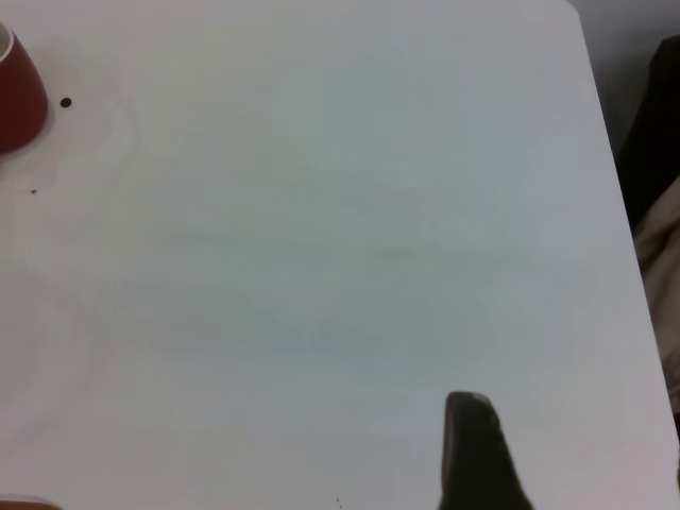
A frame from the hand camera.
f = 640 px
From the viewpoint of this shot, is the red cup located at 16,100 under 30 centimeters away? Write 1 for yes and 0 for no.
0
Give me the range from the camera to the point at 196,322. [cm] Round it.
50 centimeters
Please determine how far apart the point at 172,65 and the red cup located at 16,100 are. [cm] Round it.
15 centimeters
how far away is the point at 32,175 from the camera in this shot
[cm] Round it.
55 centimeters
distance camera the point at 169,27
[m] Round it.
0.64 meters
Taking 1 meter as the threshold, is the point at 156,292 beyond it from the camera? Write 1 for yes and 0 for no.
0
